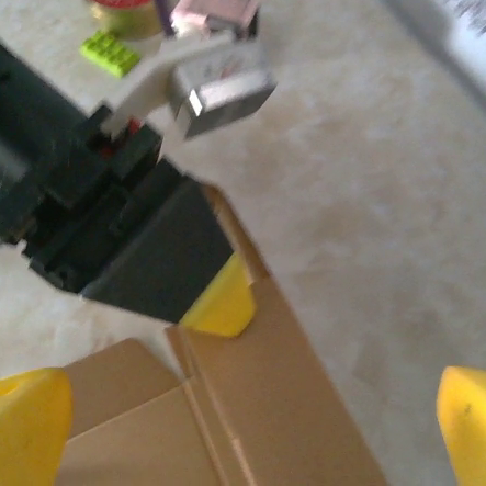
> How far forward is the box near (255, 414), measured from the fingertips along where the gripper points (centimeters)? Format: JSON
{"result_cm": 5.4}
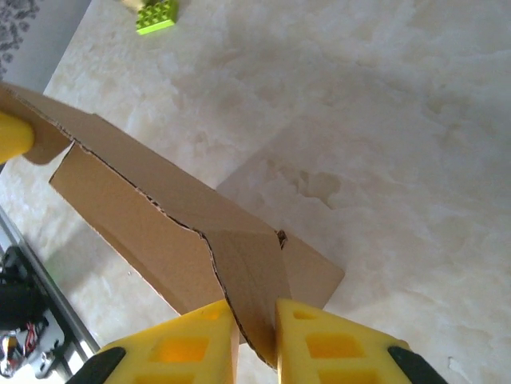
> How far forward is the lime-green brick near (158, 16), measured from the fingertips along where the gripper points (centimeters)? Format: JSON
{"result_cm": 40.1}
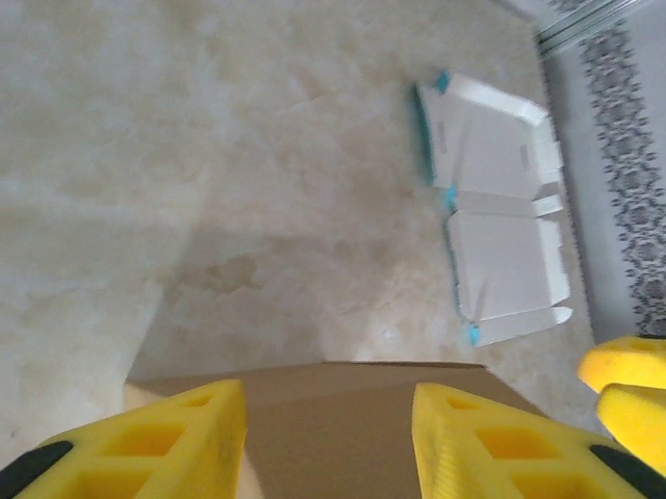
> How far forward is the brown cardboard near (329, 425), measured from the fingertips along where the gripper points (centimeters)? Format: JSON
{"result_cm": 4.3}
